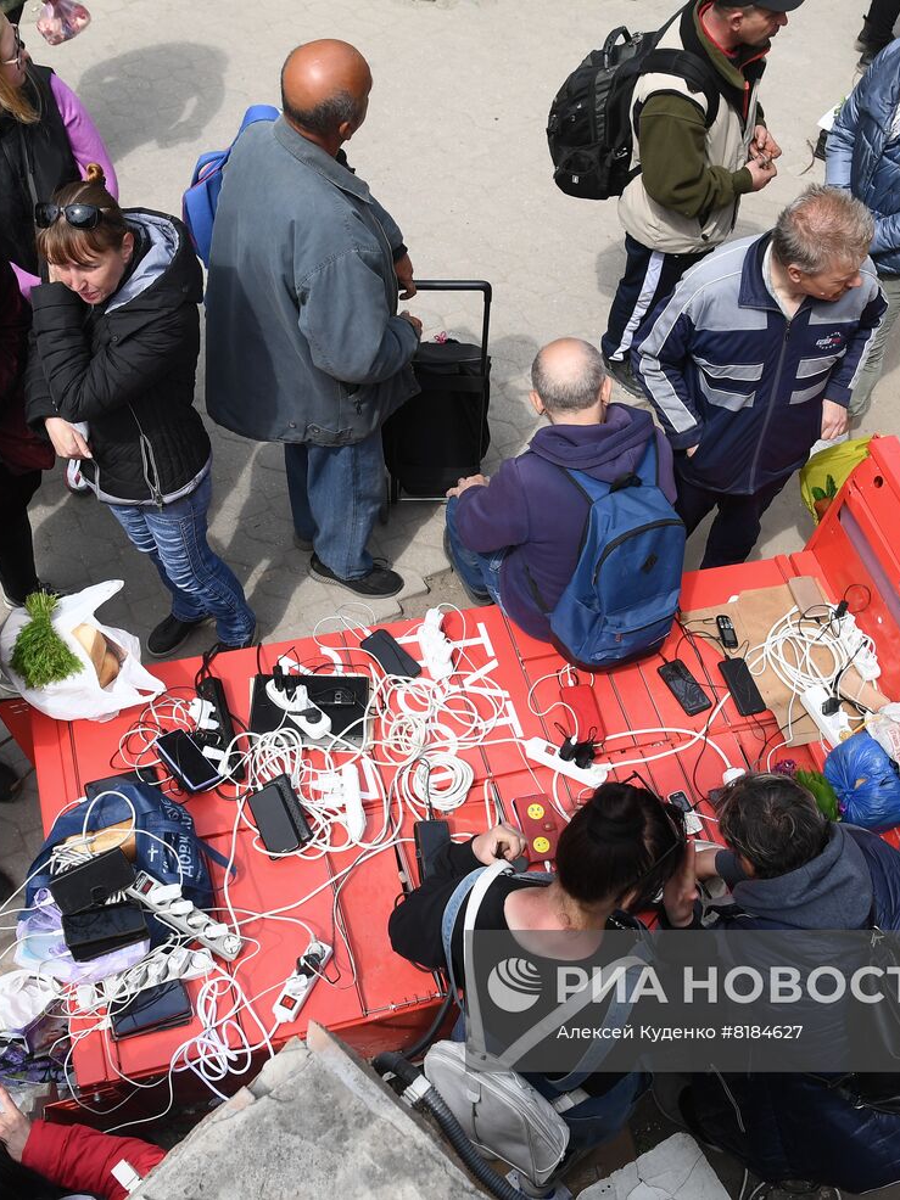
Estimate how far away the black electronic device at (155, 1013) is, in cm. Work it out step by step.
Edges: (109, 1019), (190, 998)
Physical size ≈ 23.7 cm
Size in pixels = sqrt((190 - 109)^2 + (1019 - 998)^2) = 84 px
Focal length ≈ 1070 px
Distance from the camera = focal length * physical size / size in pixels = 1070 * 23.7 / 84 = 301.9 cm
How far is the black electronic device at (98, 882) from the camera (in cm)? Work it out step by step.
Edges: (54, 901), (133, 865)
Physical size ≈ 24.1 cm
Size in pixels = sqrt((133 - 54)^2 + (901 - 865)^2) = 87 px
Distance from the camera = focal length * physical size / size in pixels = 1070 * 24.1 / 87 = 296.4 cm
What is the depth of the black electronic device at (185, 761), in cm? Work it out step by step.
Edges: (168, 732), (210, 790)
Physical size ≈ 23.2 cm
Size in pixels = sqrt((210 - 168)^2 + (790 - 732)^2) = 72 px
Distance from the camera = focal length * physical size / size in pixels = 1070 * 23.2 / 72 = 344.8 cm
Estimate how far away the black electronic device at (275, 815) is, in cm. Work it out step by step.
Edges: (265, 783), (296, 851)
Physical size ≈ 23.8 cm
Size in pixels = sqrt((296 - 265)^2 + (851 - 783)^2) = 75 px
Distance from the camera = focal length * physical size / size in pixels = 1070 * 23.8 / 75 = 339.5 cm
